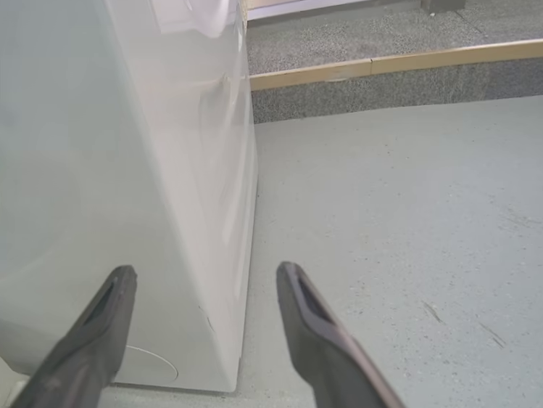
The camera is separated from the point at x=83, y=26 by 5.3 inches.
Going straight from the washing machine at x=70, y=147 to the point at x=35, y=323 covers 8.8 inches.
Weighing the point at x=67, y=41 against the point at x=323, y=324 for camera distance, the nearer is the point at x=323, y=324.
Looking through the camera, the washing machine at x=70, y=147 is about 6.6 inches away.
